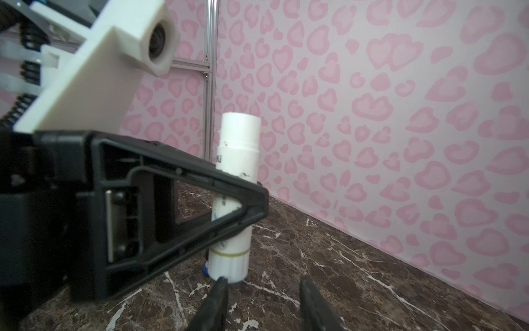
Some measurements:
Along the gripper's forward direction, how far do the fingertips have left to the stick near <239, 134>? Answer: Approx. 3.6 centimetres
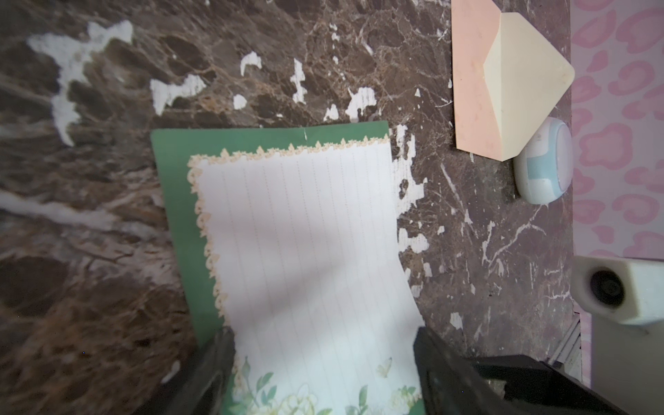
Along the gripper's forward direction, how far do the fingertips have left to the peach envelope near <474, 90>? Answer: Approx. 18.7 centimetres
